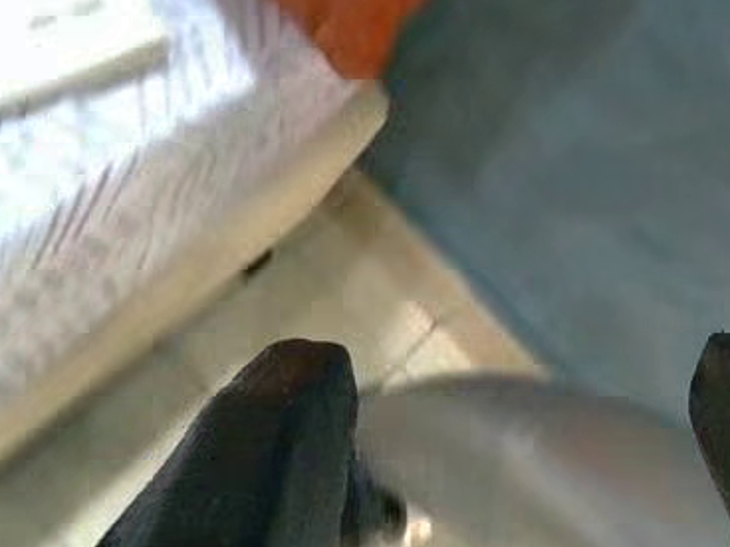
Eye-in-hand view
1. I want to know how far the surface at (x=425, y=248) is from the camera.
36.2 in
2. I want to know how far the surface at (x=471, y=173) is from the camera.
32.9 in
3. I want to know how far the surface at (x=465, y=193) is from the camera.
33.6 in
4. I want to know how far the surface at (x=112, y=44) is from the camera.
15.5 in
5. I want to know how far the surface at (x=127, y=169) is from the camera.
16.5 in
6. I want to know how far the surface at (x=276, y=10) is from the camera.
17.6 in
